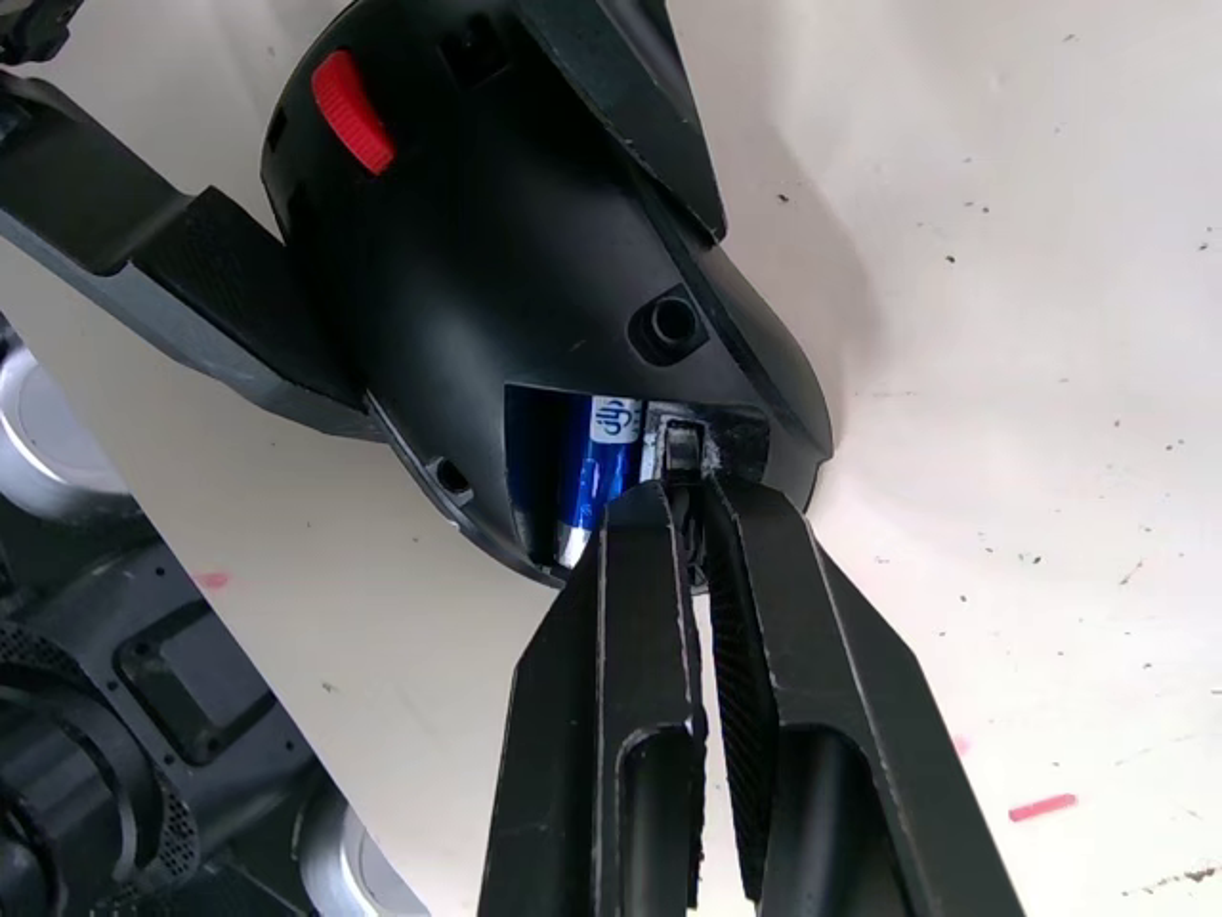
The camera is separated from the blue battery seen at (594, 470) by 11 cm.
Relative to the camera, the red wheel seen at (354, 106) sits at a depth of 10 cm.
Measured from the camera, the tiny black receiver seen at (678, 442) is 10 cm away.
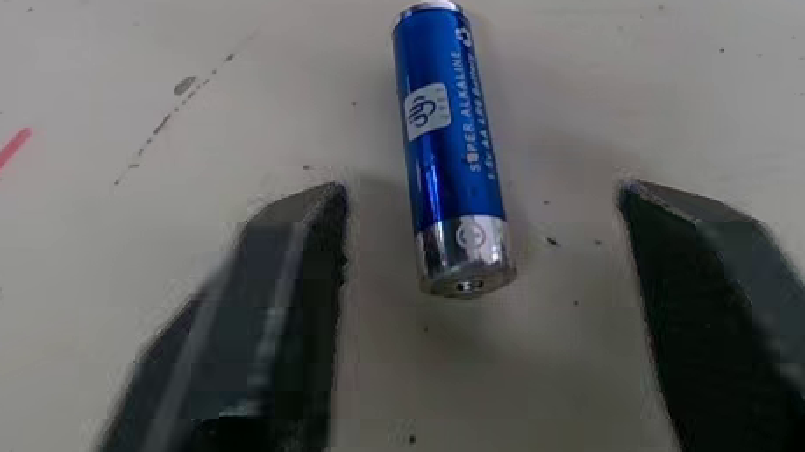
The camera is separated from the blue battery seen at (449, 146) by 10 cm.
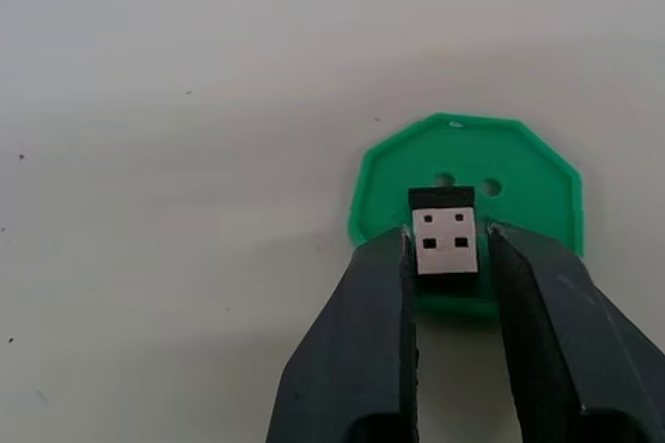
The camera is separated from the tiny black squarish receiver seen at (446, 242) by 10 cm.
